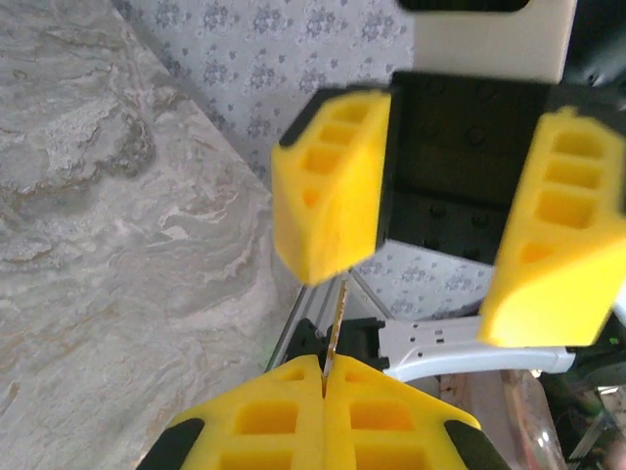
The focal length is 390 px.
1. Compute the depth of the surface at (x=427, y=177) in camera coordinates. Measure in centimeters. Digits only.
14.3
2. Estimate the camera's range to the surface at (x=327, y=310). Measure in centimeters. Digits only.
65.9
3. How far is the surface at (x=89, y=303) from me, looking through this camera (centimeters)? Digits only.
36.4
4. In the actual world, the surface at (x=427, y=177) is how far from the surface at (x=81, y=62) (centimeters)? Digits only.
52.4
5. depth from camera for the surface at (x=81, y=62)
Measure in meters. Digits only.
0.485
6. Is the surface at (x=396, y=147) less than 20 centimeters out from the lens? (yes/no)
yes
